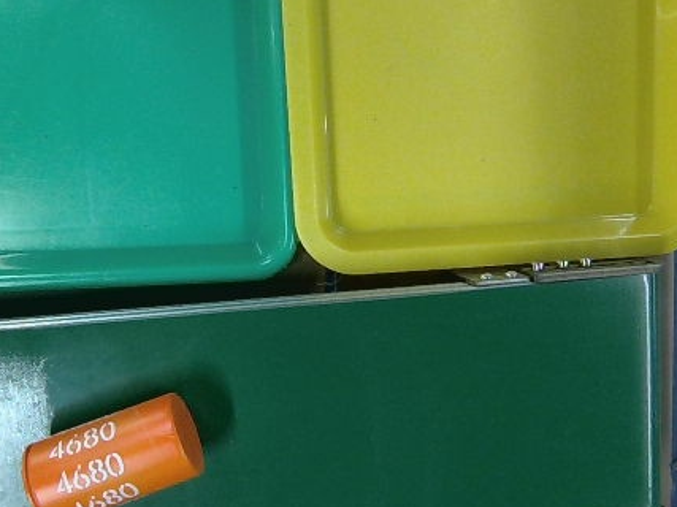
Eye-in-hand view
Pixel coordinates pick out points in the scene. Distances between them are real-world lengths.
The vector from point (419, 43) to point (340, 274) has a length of 15.3 cm.
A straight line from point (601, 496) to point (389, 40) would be 30.4 cm long.
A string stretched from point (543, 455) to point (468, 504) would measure 5.2 cm.
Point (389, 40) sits 45.8 cm from the camera.
